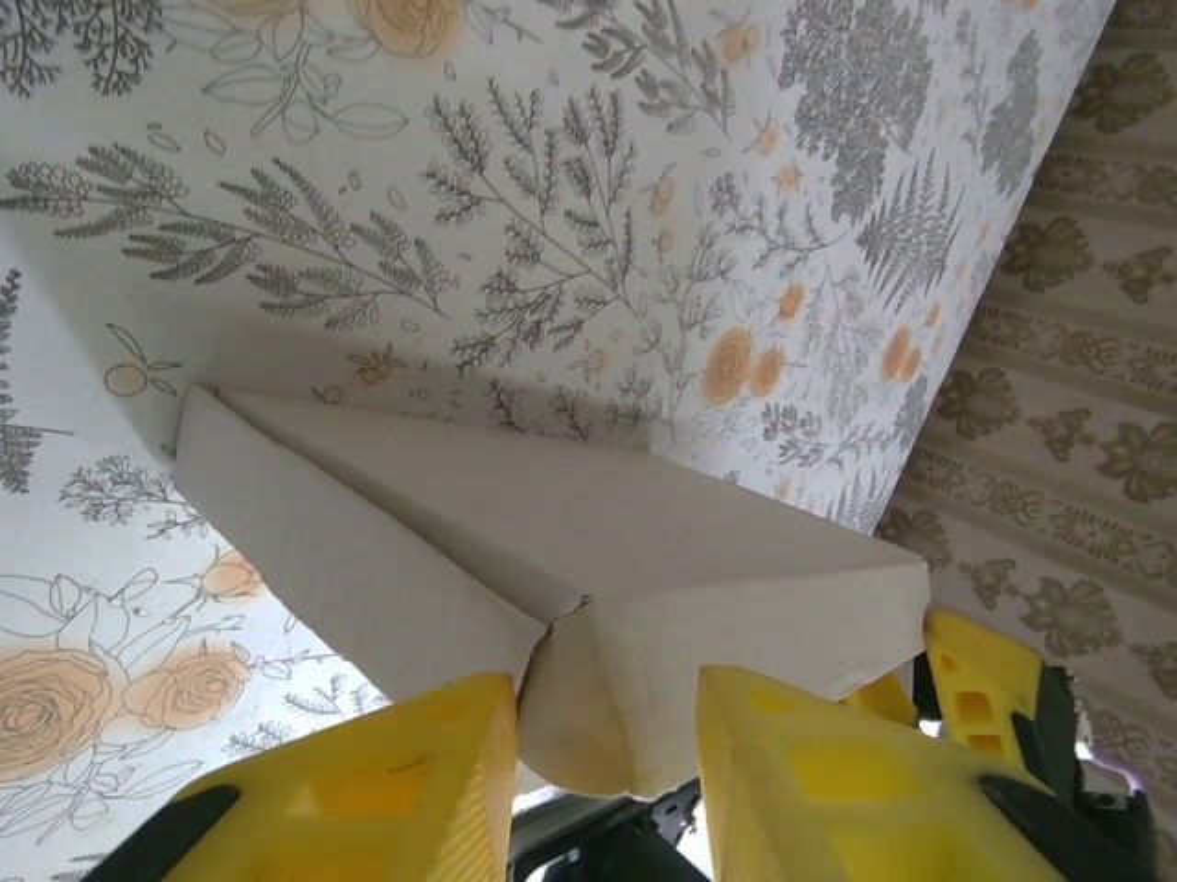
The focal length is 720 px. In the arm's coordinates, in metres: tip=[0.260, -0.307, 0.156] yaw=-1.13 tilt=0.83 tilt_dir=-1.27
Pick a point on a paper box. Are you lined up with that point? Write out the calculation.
Paper box: at (444, 550)
Spot straight below the gripper: (537, 650)
Error right in the picture ≈ 0.001 m
Error up in the picture ≈ 0.005 m
Picture right, in the arm's axes = (cos(yaw), sin(yaw)) = (cos(-1.13), sin(-1.13)) = (0.427, -0.904)
Picture up, in the arm's axes = (-sin(yaw), cos(yaw)) = (0.904, 0.427)
Move = error right × picture right + error up × picture up = 0.001 × (0.427, -0.904) + 0.005 × (0.904, 0.427) = (0.005, 0.001) m
Goal = tip + move = (0.260, -0.307) + (0.005, 0.001) = (0.265, -0.306) m
Length of the move = √(0.005² + 0.001²) = 0.005 m
Lined up (within 0.02 m)? 0.005 < 0.02, so yes
